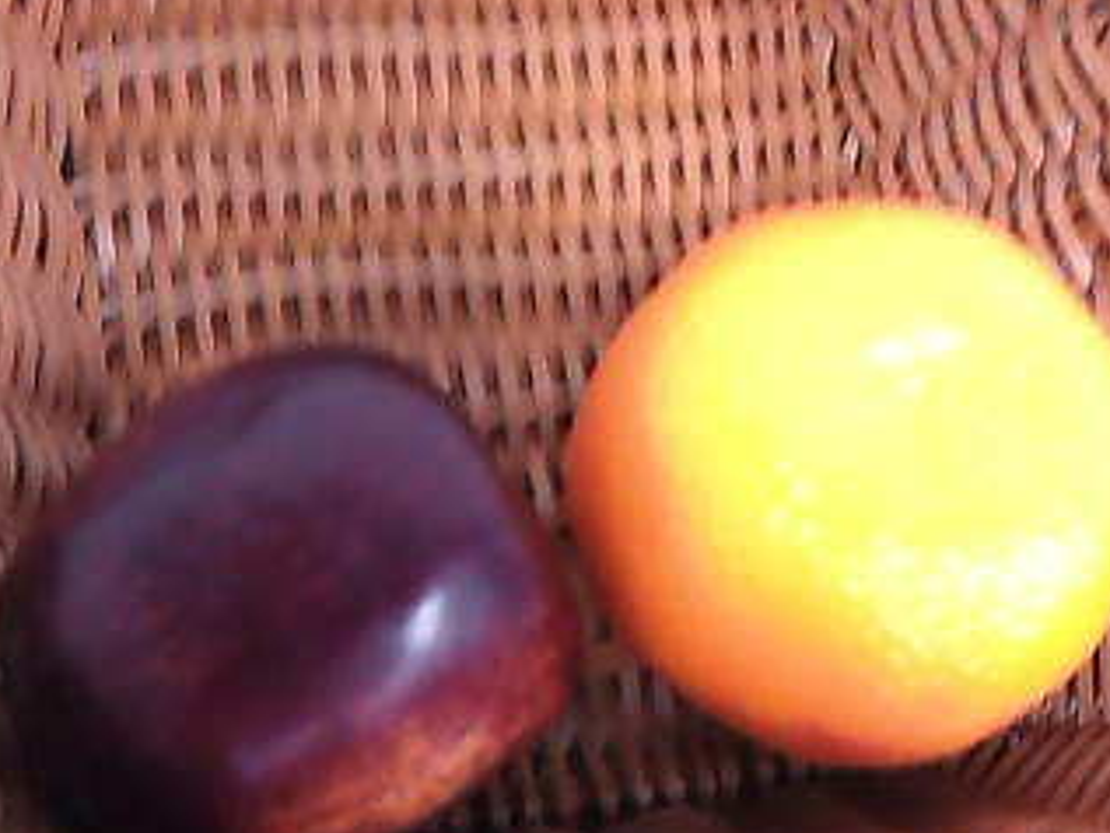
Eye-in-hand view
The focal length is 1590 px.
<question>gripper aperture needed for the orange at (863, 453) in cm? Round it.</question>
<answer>7 cm</answer>
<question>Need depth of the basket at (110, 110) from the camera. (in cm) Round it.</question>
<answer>25 cm</answer>
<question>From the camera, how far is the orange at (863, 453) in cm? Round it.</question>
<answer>19 cm</answer>
